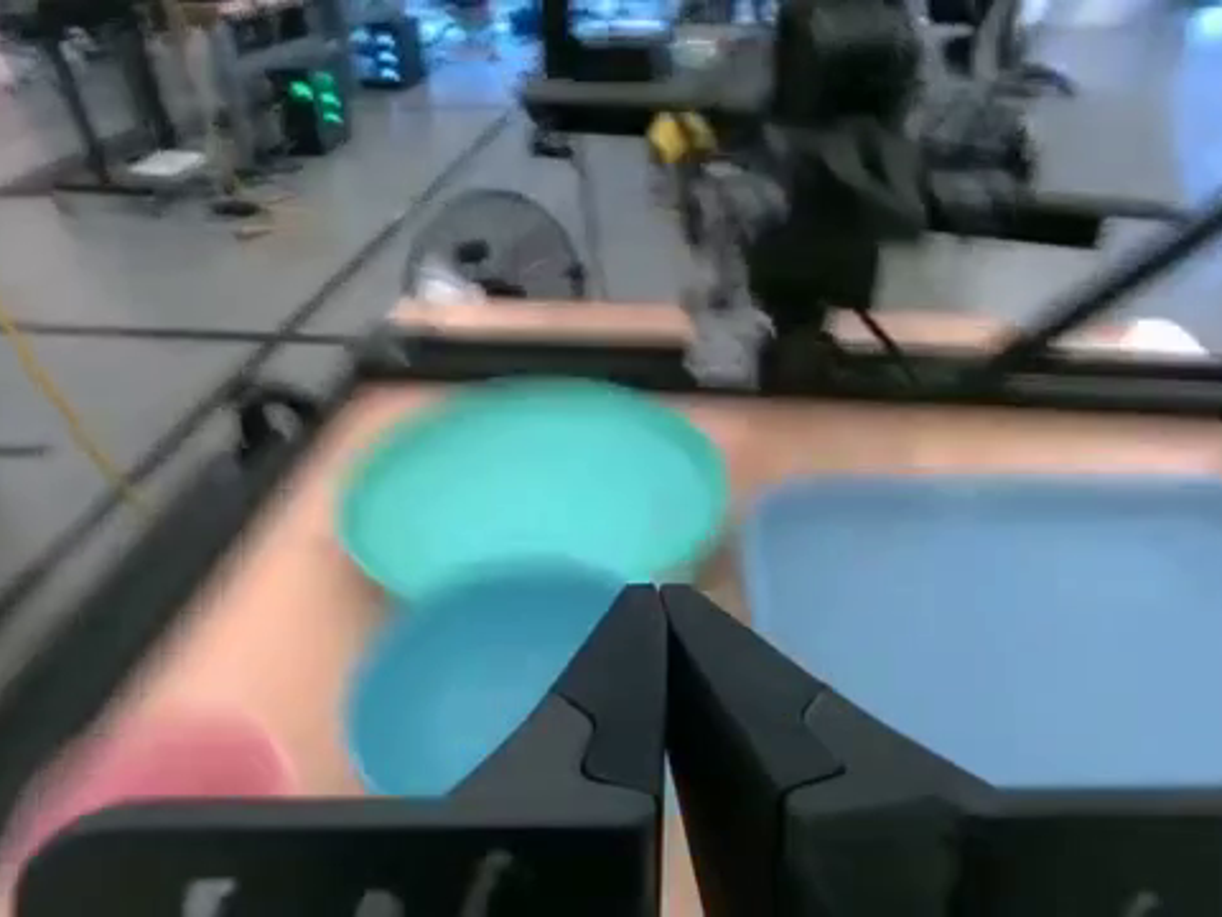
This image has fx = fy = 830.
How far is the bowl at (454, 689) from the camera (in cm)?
36.7
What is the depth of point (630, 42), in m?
1.03
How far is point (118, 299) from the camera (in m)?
3.13
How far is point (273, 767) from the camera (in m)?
0.28
